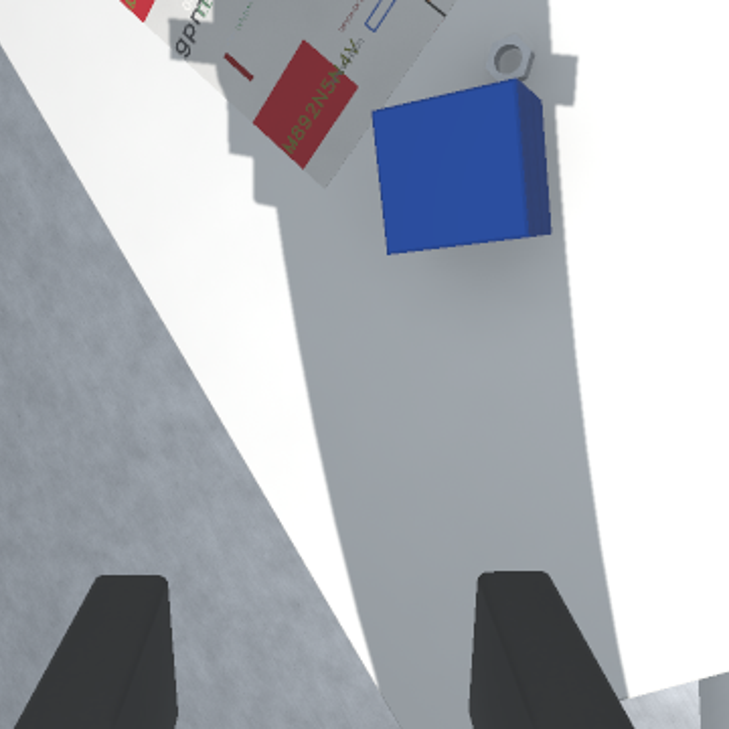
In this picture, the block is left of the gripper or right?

To line up with the block, the gripper must shift right.

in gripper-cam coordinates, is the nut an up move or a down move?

Seen from the hand camera, aiming at the nut calls for a shift up.

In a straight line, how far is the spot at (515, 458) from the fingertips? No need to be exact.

The spot at (515, 458) sits 7 inches from the gripper's fingertips.

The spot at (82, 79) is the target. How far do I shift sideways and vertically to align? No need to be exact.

In the plane normal to the approach direction, the tool must move to align with the spot at (82, 79) by 4 inches to the left and 4 inches up.

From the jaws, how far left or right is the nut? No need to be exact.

Compared with the fingertips, the nut sits off to the side by 2 inches to the right.

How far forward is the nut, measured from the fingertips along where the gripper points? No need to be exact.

Measured along the approach axis, the fingertips are short of the nut by 6 inches.

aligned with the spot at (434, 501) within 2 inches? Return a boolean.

False

